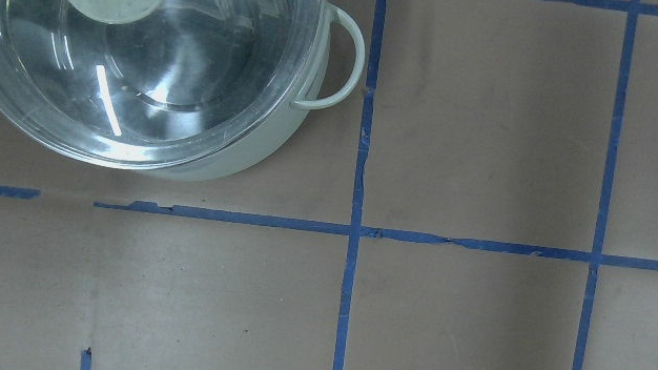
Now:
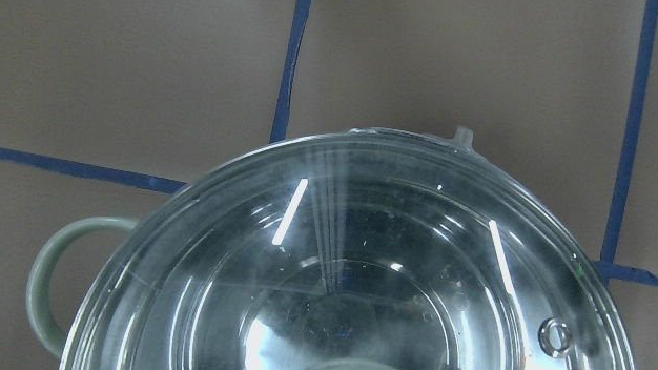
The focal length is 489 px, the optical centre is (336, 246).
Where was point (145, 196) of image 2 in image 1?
out of view
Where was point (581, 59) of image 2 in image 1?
out of view
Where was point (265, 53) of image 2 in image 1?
out of view
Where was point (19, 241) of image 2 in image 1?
out of view
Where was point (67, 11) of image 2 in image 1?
out of view
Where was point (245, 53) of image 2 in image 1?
out of view
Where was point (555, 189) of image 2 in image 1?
out of view
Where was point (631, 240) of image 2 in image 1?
out of view
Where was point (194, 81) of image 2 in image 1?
out of view
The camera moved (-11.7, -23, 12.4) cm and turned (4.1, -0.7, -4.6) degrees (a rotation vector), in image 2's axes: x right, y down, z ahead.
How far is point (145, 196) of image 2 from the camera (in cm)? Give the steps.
Same point in image 1: out of view, so can't triangulate
Estimated depth ≈ 33.8 cm
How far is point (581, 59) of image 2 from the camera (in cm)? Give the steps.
Same point in image 1: out of view, so can't triangulate
Estimated depth ≈ 33.4 cm
